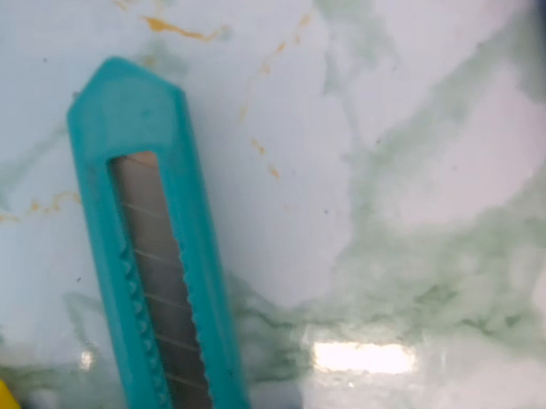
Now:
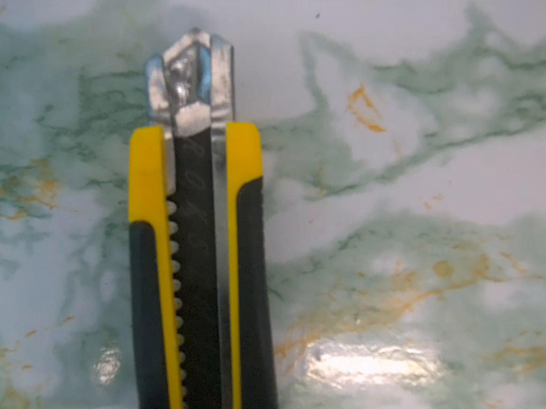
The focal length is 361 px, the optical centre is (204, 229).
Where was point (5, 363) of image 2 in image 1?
out of view
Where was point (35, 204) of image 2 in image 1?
out of view
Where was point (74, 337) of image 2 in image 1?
out of view
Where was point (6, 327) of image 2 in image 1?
out of view
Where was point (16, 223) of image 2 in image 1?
out of view
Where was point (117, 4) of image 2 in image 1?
out of view
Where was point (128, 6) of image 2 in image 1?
out of view
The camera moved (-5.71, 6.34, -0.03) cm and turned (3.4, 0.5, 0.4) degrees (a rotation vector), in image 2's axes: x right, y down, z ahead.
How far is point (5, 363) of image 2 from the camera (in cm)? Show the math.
Match in image 1: out of view, so can't triangulate
Estimated depth ≈ 10.5 cm
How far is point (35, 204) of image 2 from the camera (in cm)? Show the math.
Match in image 1: out of view, so can't triangulate
Estimated depth ≈ 9.5 cm
